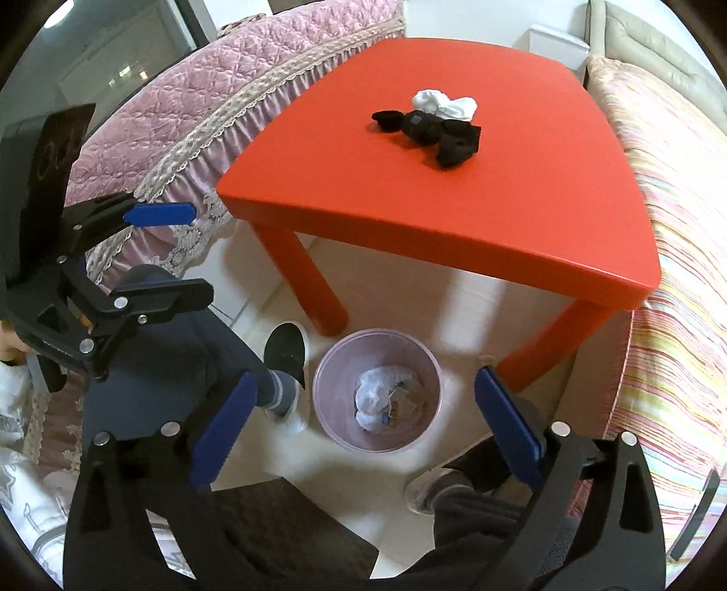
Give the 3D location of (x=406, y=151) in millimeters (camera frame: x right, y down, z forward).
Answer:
(46, -150, 262)

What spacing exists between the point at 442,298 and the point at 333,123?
1.625 ft

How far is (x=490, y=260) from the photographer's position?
0.211 meters

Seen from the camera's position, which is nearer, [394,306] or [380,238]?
[380,238]

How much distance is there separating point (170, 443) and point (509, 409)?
109 millimetres

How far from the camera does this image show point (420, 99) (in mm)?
256

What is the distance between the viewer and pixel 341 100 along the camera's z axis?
1.154 ft

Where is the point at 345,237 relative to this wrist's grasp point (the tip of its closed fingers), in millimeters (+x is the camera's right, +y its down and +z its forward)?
(-18, -91, 136)

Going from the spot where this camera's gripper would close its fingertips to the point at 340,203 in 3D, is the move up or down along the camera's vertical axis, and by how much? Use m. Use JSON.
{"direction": "up", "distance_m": 0.118}

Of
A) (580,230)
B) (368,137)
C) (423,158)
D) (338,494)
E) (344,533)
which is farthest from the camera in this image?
(338,494)

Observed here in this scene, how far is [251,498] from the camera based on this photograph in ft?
1.212

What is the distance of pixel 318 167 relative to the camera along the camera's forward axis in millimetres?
274

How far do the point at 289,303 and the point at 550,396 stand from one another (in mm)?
709

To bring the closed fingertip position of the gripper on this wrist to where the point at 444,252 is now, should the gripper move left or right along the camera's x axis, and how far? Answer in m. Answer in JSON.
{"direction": "right", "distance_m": 0.068}

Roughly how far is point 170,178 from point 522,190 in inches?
18.82

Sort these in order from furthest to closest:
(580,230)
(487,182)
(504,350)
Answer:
(504,350), (487,182), (580,230)

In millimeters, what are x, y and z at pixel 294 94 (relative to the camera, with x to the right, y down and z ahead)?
(-141, -415, 458)

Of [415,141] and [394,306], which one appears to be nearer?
[415,141]

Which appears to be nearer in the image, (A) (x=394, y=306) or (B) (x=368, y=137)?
(B) (x=368, y=137)

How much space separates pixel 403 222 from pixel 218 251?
45.6 centimetres

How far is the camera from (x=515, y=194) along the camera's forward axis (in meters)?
0.213

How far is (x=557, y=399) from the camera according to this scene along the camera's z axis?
1.649 feet

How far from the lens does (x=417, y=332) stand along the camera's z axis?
66.0 centimetres

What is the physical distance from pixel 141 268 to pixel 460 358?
0.628 m

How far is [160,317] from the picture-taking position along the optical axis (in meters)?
0.106

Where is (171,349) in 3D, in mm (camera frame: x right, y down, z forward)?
(-199, 57, 239)

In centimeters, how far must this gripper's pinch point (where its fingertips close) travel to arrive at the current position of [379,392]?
49.5
